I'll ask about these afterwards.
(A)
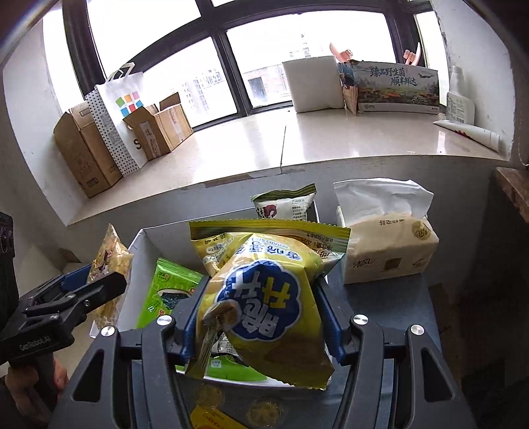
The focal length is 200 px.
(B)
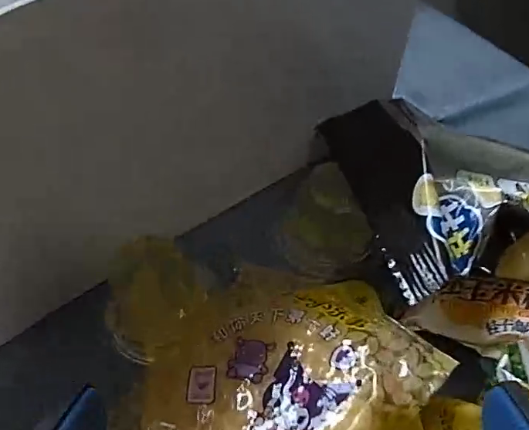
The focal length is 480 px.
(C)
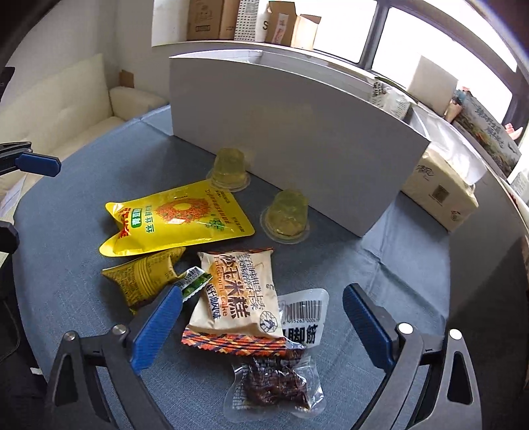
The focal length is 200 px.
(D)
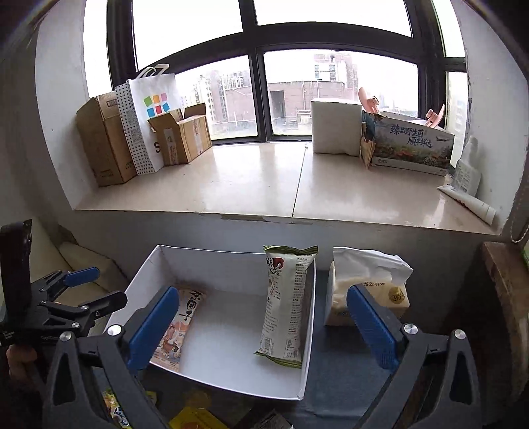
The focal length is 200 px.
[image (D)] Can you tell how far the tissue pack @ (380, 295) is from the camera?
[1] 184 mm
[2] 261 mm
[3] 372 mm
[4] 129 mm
2
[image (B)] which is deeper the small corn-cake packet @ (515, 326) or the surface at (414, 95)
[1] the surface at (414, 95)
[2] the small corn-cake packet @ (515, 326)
1
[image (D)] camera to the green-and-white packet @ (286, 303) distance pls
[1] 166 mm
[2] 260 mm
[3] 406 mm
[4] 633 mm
2
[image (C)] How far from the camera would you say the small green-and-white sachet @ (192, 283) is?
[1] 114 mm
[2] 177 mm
1
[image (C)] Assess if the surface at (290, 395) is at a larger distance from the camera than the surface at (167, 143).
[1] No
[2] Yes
1
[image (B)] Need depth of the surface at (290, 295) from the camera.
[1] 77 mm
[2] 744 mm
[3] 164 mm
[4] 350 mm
3
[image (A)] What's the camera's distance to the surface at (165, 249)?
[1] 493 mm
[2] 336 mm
2
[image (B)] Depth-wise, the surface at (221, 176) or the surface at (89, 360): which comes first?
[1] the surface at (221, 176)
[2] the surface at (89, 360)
2
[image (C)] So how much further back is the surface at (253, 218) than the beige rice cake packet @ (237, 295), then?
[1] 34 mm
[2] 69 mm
2
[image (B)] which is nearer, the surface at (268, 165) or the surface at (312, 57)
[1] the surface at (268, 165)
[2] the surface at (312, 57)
2
